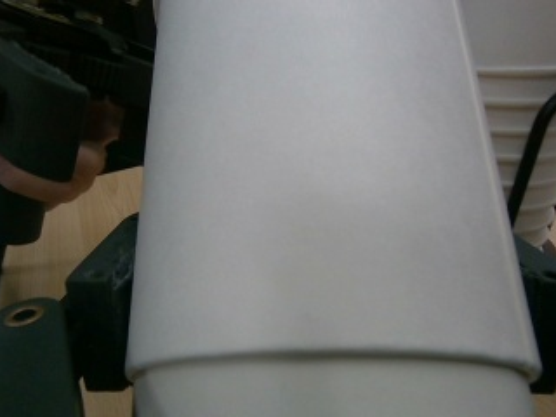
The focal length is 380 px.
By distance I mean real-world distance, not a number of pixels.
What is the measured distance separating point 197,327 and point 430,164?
0.152 ft

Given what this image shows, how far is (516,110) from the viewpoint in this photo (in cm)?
19.2

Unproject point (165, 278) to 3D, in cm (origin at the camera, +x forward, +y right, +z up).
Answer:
(6.3, -1.9, -1.2)

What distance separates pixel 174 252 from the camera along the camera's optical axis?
0.064m

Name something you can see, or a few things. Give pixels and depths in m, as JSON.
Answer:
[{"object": "cup", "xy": [320, 190], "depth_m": 0.060}]

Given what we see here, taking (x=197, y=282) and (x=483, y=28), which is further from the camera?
(x=483, y=28)

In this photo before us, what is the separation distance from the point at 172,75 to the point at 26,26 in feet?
0.316

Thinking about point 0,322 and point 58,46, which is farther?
point 58,46

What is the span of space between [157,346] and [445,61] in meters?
0.072

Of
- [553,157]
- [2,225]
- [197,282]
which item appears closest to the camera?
[197,282]

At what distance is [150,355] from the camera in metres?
0.060

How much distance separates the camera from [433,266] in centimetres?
6.0

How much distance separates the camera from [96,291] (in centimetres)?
6.8

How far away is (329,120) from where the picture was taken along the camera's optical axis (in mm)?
63

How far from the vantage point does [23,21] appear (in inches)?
5.19

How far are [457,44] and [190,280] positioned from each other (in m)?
0.067

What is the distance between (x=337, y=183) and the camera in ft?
0.199

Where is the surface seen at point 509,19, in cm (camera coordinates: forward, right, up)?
(18.3, 11.2, 9.1)
